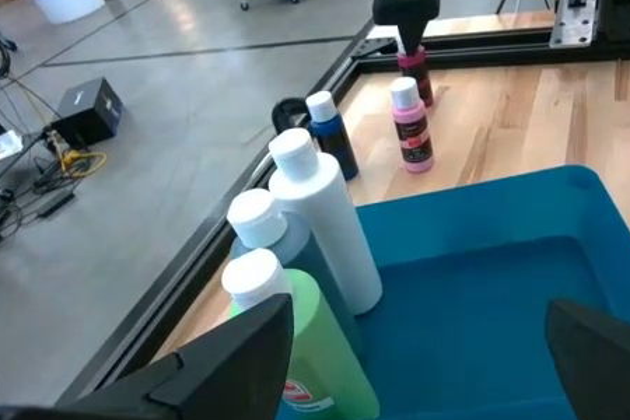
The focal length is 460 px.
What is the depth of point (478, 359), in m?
0.33
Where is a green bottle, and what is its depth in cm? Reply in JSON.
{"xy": [329, 394], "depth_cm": 25.2}
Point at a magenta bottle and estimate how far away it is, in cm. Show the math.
Position in the image: (410, 119)
Edge pixels: (402, 77), (420, 170)
Span in the image = √((420 − 402)² + (170 − 77)²) = 95 px
True span ≈ 10.1 cm
Depth = focal length × true span ÷ span in the image = 460 × 10.1 ÷ 95 = 48.9 cm
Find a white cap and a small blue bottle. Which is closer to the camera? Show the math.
White cap: pixel (255, 217), depth ≈ 24.0 cm
Small blue bottle: pixel (326, 125), depth ≈ 47.6 cm
Comparison: 24.0 < 47.6
Closer to the camera: white cap
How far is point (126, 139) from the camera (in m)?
2.88
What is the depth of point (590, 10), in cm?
61.2
